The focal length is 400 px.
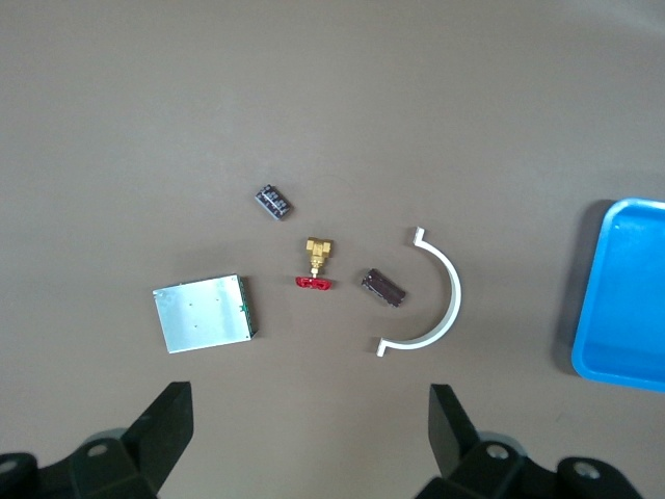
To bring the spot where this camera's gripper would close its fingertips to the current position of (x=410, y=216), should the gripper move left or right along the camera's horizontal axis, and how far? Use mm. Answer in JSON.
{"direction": "right", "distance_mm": 121}

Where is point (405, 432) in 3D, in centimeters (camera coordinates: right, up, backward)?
(11.0, -28.2, -63.1)

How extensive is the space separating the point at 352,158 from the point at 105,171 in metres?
0.376

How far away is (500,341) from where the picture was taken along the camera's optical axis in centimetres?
60.6

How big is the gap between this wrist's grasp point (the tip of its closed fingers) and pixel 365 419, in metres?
0.511

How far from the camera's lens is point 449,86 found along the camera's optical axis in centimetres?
56.8

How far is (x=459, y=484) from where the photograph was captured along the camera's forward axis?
0.284 ft

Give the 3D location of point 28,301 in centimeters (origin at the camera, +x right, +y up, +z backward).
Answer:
(-49.2, -7.7, -63.9)

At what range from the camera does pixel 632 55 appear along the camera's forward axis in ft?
1.806

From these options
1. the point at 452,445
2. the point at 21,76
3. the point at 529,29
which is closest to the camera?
the point at 452,445

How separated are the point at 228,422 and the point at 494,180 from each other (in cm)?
55.6

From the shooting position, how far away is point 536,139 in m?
0.570

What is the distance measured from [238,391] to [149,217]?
0.999 feet

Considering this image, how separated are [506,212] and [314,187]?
283 mm

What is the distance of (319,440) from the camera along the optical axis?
25.21 inches

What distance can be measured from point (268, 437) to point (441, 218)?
0.438 metres

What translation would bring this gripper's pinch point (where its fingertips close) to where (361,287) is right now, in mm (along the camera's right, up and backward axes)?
(48, 12, -445)

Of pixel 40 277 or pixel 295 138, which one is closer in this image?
pixel 295 138

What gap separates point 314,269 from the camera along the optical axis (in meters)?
0.582

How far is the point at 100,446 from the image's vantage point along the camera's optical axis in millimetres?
104

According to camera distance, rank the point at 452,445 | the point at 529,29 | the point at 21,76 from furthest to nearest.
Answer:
the point at 21,76
the point at 529,29
the point at 452,445

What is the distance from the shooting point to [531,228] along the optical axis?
23.02 inches

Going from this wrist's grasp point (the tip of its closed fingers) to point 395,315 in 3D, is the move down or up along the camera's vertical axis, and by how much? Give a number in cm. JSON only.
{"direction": "down", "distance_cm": 3.1}

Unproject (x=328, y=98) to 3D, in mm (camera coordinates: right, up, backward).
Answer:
(-10, 224, -579)

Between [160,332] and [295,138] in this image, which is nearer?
[295,138]

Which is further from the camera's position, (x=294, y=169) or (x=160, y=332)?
(x=160, y=332)

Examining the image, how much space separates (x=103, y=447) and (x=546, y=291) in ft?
2.016
